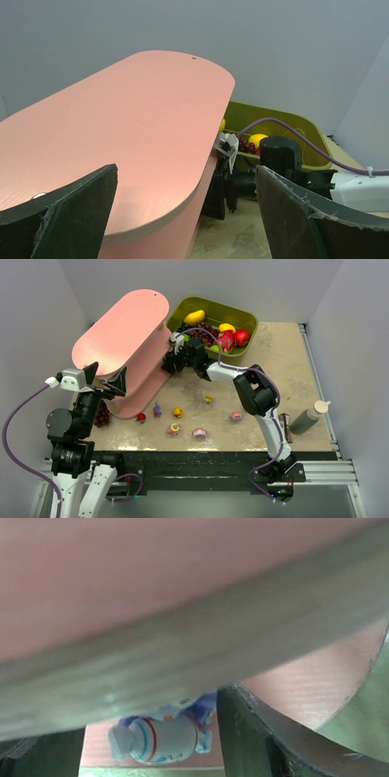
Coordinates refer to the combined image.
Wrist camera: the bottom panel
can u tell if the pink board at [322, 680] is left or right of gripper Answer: right
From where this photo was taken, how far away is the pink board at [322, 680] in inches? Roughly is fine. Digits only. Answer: 7
